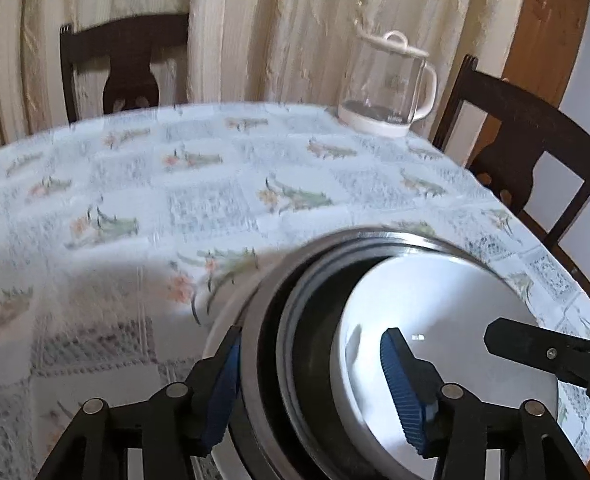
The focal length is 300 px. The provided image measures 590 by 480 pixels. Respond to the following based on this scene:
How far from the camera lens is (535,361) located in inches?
3.33

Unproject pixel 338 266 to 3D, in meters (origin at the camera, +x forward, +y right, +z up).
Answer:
(0.136, 0.020, -0.012)

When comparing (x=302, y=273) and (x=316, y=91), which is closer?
(x=302, y=273)

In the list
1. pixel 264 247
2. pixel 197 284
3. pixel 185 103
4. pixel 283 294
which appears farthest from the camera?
pixel 185 103

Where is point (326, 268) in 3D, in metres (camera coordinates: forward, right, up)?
(0.134, 0.014, -0.013)

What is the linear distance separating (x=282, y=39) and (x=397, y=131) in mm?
394

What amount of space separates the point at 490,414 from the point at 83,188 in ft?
1.265

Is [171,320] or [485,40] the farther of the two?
[485,40]

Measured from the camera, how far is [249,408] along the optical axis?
8.7 cm

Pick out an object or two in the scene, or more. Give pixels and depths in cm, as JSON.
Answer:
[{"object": "white inner bowl", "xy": [447, 310], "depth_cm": 14.1}, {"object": "white outer bowl", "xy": [235, 469], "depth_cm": 9.5}, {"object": "flowered tablecloth", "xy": [119, 198], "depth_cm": 27.2}, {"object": "white lid", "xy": [406, 49], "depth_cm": 40.5}]

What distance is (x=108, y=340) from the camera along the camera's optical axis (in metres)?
0.162

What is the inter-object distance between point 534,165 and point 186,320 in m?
0.649

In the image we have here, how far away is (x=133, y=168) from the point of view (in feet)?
1.040

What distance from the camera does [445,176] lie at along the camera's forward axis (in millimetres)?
426

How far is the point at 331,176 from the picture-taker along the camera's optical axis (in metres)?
0.356

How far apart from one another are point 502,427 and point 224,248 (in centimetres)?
22.4

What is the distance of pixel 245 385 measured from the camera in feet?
0.304

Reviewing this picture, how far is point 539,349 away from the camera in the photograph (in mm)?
84
